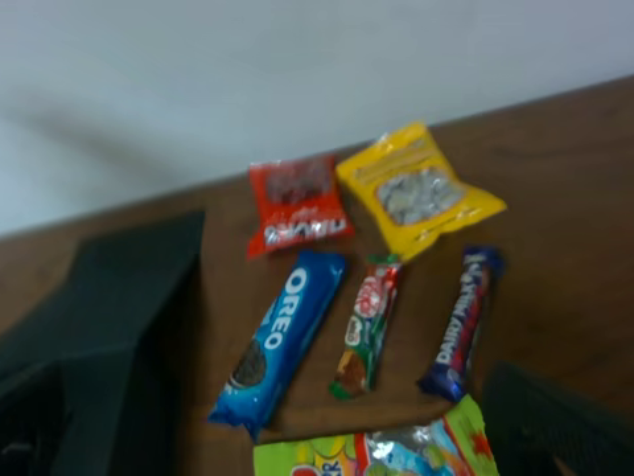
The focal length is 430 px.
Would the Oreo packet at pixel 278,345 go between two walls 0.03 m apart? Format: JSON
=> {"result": false}
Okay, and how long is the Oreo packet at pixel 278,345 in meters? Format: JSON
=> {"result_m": 0.175}
